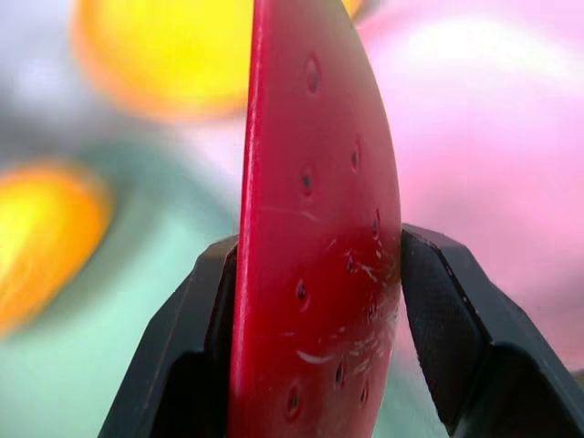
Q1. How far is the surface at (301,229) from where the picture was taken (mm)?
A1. Looks like 62 mm.

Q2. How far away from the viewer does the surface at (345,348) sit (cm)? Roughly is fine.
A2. 7 cm or so.

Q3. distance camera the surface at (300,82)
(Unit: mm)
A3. Estimated at 62 mm.

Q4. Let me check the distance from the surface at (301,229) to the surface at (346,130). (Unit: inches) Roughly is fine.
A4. Roughly 1 in in a straight line.

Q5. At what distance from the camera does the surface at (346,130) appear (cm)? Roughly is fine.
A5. Close to 7 cm.

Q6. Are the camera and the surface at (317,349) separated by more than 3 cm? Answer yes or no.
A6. Yes.

